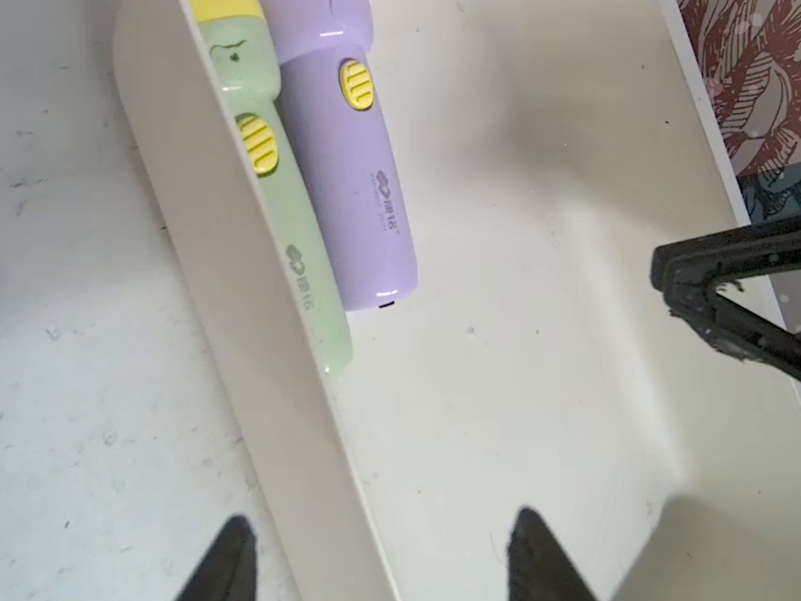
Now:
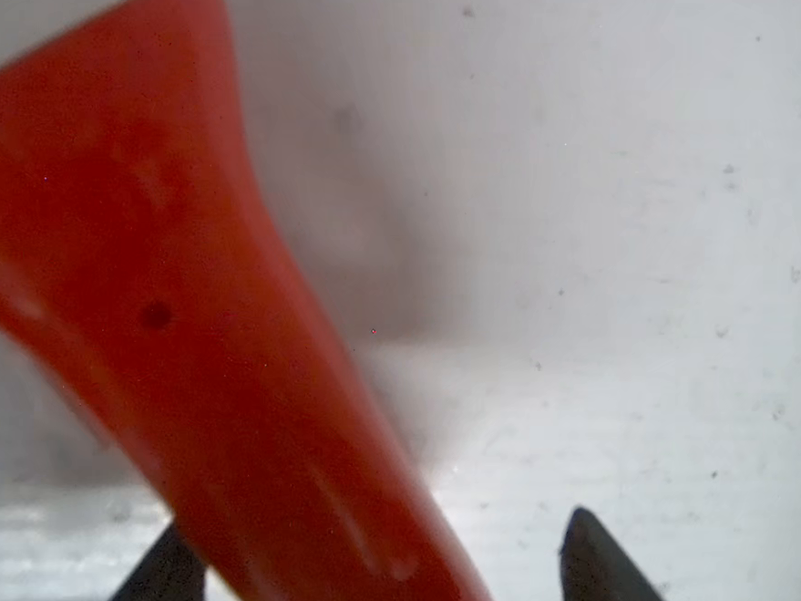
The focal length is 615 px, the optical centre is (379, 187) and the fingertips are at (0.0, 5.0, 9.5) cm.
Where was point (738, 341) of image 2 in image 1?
[25, 412]
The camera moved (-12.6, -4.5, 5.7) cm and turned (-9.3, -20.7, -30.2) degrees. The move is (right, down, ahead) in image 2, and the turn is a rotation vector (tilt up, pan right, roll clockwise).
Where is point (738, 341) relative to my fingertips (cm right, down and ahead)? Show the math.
Same point in image 1: (25, 412)
Lens distortion: small
Corrected for the turn = (25, 412) rotated by (9.3, 20.7, 30.2) degrees = (247, 164)
Disparity in x = 247 - 738 = -491 px
Pixels from centre = 247 - 379 = -132 px
Depth = (focal length * move right - pixels from centre * move ahead) / disparity = (615 * (-12.6) - (-132) * 5.7) / (-491) = (-7749 - (-752.4)) / (-491) = -6996.6 / (-491) = 14.2 cm
Right of the camera ≈ 8.3 cm
Down from the camera ≈ 3.4 cm
Offset = (right, down, depth) - fingertips = (8.3, 3.4, 14.2) - (0.0, 5.0, 9.5) = (8.3, -1.6, 4.7) cm
Between the fingers? no
